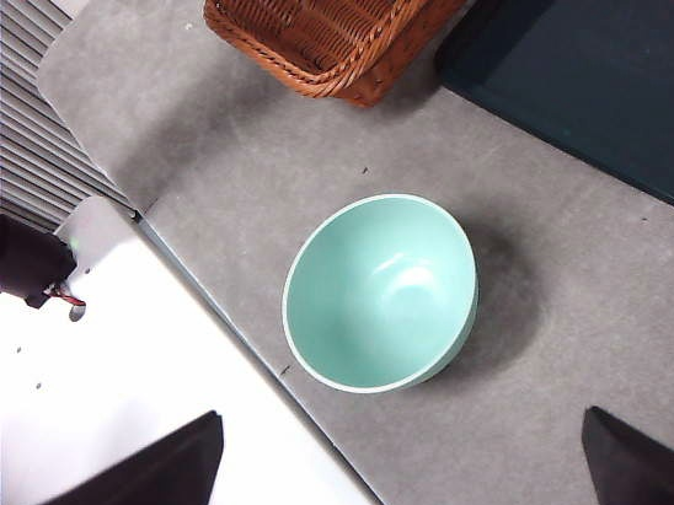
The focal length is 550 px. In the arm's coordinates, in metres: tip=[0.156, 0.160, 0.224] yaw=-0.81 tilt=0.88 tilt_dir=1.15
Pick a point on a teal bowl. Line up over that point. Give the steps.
Teal bowl: pixel (381, 289)
Going straight down, the gripper lands at: (560, 495)
Error right in the picture: about -0.101 m
Error up in the picture: about 0.130 m
Picture right, in the arm's axes = (cos(yaw), sin(yaw)) = (cos(-0.81), sin(-0.81)) = (0.689, -0.724)
Picture up, in the arm's axes = (-sin(yaw), cos(yaw)) = (0.724, 0.689)
Move = error right * picture right + error up * picture up = -0.101 * (0.689, -0.724) + 0.130 * (0.724, 0.689) = (0.025, 0.163) m
New position = tip + move = (0.156, 0.160) + (0.025, 0.163) = (0.181, 0.323) m
Length of the move = sqrt(0.025^2 + 0.163^2) = 0.165 m
Lined up already (within 0.02 m)? 0.165 >= 0.02, so no
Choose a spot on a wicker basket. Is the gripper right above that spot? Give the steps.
Wicker basket: pixel (357, 60)
Going straight down, the gripper lands at: (560, 495)
Error right in the picture: about -0.090 m
Error up in the picture: about 0.264 m
Picture right, in the arm's axes = (cos(yaw), sin(yaw)) = (cos(-0.81), sin(-0.81)) = (0.689, -0.724)
Picture up, in the arm's axes = (-sin(yaw), cos(yaw)) = (0.724, 0.689)
Move = error right * picture right + error up * picture up = -0.090 * (0.689, -0.724) + 0.264 * (0.724, 0.689) = (0.129, 0.247) m
New position = tip + move = (0.156, 0.160) + (0.129, 0.247) = (0.285, 0.407) m
Length of the move = sqrt(0.129^2 + 0.247^2) = 0.279 m
Lined up (within 0.02 m)? 0.279 >= 0.02, so no
